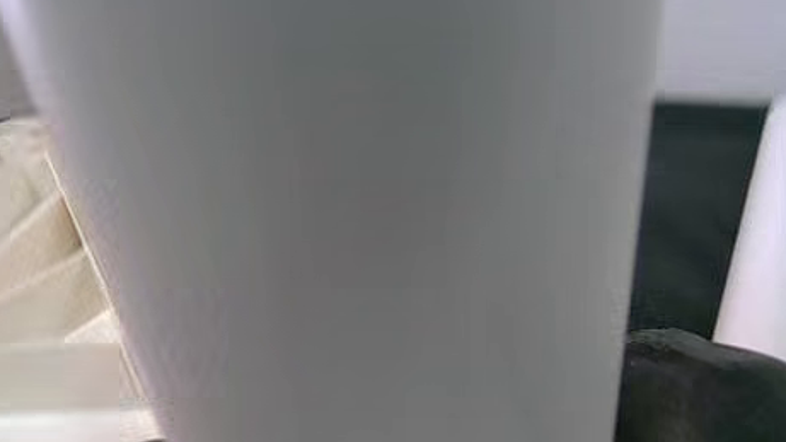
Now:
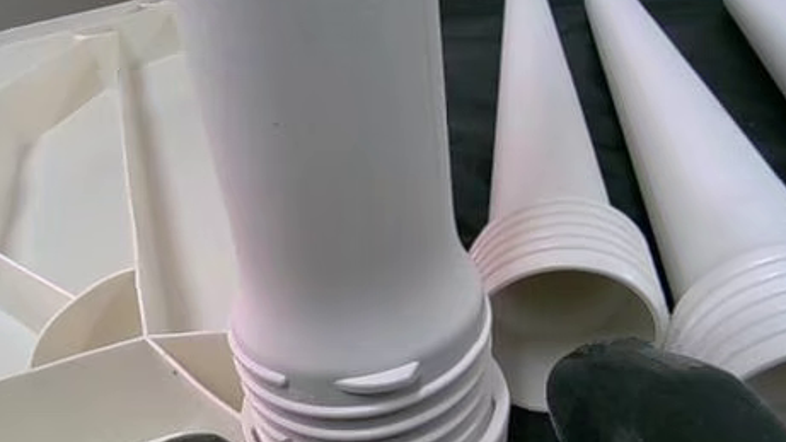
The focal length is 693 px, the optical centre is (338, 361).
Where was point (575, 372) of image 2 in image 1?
on the gripper
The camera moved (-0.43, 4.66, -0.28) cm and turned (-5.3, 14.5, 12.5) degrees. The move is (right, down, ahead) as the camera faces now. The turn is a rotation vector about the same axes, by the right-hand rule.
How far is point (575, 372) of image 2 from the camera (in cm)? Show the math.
In image 1: it moves with the camera, so can't triangulate
Depth: about 9.2 cm
